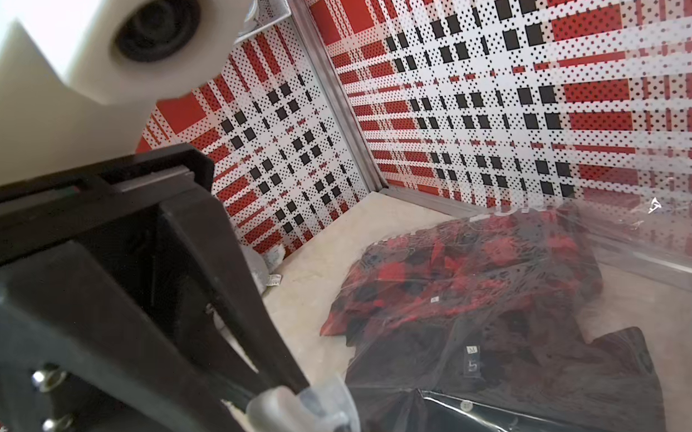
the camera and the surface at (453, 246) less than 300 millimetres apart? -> no
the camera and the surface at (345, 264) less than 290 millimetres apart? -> no
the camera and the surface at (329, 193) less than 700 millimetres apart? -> no
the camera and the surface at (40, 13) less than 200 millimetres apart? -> yes
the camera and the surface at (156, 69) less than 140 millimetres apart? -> yes
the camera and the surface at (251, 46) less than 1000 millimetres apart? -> yes
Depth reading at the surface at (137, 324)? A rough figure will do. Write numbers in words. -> ninety-seven millimetres
